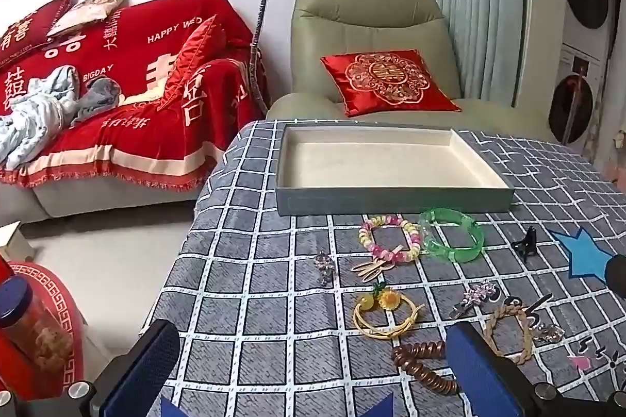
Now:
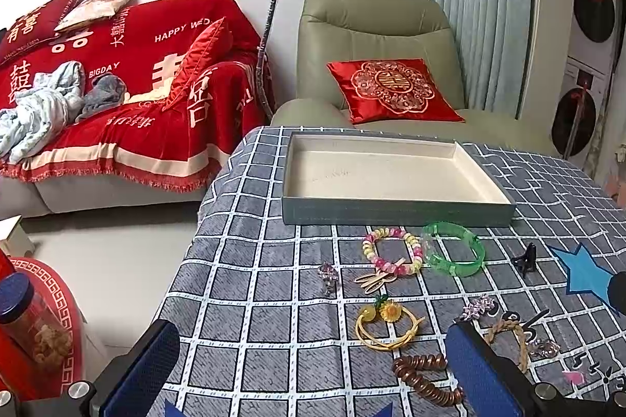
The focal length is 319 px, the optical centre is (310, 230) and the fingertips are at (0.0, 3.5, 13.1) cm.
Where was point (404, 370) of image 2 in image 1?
[404, 359]
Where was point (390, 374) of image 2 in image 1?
[389, 363]
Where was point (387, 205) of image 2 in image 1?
[383, 193]
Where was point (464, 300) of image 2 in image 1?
[464, 286]
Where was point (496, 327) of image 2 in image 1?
[498, 313]
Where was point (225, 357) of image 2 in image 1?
[221, 350]
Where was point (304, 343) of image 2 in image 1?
[301, 334]
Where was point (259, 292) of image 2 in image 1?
[255, 283]
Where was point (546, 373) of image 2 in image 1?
[551, 359]
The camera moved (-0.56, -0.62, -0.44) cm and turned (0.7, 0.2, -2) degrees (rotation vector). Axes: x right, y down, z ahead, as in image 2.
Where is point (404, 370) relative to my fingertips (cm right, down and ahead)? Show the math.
Match in image 1: (404, 359)
Lens distortion: too large to triangulate
Depth ≈ 20.2 cm
Right of the camera ≈ 6.6 cm
Down from the camera ≈ 9.9 cm
Offset = (right, down, depth) - fingertips = (6.6, 9.9, 20.2) - (0.0, 3.5, 13.1) = (6.6, 6.4, 7.1) cm
Between the fingers? no
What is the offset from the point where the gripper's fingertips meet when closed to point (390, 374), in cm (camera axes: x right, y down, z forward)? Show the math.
Match in image 1: (389, 363)
Lens distortion: too large to triangulate
Depth ≈ 20.9 cm
Right of the camera ≈ 5.7 cm
Down from the camera ≈ 10.4 cm
Offset = (right, down, depth) - fingertips = (5.7, 10.4, 20.9) - (0.0, 3.5, 13.1) = (5.7, 6.9, 7.8) cm
Between the fingers? no
